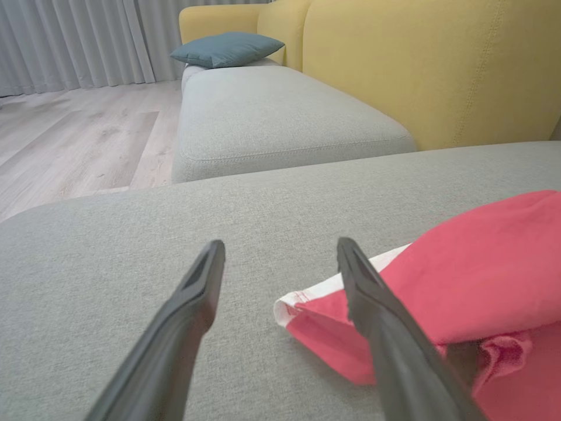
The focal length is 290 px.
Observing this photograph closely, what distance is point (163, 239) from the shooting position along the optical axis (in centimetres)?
28.7

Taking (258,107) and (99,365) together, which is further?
(258,107)

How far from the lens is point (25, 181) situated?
1.26m

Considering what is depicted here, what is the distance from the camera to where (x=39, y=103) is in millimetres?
2588

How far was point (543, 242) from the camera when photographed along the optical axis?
0.633 ft

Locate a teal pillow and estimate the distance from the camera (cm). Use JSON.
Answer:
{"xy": [227, 49], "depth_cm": 150.4}

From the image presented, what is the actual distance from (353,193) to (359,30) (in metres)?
0.83

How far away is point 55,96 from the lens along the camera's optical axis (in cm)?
284.2

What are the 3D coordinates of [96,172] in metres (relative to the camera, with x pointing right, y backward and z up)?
(-0.862, -1.320, 0.179)

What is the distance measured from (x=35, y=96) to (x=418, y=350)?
13.244 ft

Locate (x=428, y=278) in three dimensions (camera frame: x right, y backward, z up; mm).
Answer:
(103, -195, -47)

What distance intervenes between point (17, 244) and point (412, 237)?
419 millimetres

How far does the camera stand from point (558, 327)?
0.18m

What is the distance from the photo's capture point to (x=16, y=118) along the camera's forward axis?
218.8cm

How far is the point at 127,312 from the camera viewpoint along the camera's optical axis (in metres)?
0.21

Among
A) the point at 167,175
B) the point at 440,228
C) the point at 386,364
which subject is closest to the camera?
the point at 386,364

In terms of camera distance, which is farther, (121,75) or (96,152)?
(121,75)

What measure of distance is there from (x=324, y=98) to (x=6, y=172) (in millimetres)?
1552
